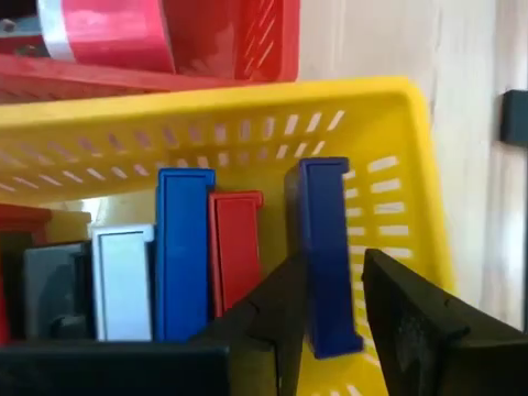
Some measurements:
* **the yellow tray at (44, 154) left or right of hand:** left
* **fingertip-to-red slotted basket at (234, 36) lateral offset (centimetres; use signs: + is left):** 3.9
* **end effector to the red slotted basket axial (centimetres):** 6.4
